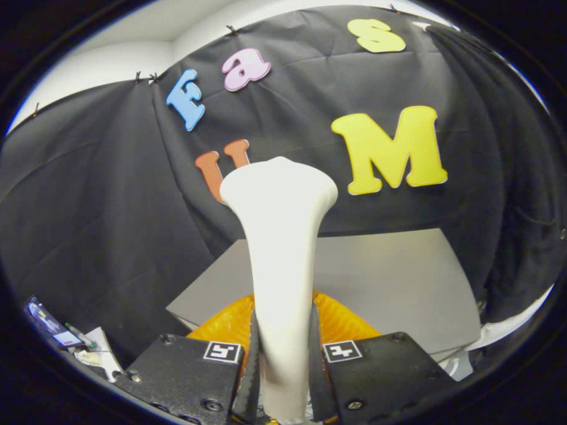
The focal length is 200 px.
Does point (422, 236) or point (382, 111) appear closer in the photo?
point (422, 236)

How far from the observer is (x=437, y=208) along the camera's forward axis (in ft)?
1.80

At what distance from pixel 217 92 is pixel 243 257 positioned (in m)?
0.73

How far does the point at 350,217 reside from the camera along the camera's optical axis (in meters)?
0.71

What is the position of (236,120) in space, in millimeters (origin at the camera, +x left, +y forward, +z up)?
(184, 671, 409)

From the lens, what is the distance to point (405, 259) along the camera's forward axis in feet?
1.00

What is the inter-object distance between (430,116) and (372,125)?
218mm

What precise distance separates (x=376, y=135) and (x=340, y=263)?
1.562 ft

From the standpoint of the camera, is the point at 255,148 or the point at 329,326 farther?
the point at 255,148

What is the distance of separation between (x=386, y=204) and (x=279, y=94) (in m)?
0.59

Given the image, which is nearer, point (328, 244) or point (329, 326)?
point (329, 326)

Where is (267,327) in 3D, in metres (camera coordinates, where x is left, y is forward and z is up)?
(0.009, 0.092, -0.074)

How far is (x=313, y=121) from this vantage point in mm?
594

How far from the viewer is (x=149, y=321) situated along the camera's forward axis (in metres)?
0.58

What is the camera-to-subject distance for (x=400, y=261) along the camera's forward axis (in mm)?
305

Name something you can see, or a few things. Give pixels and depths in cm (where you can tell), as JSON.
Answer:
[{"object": "orange clothes", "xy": [344, 321], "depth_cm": 8.9}, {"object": "white garment steamer", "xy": [280, 253]}, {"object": "wall cloth", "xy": [92, 192]}, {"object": "table", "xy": [398, 278], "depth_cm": 26.6}, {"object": "small square tag", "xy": [224, 351], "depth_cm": 5.6}]

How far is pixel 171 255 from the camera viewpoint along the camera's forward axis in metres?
0.79

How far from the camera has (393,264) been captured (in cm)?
30.4
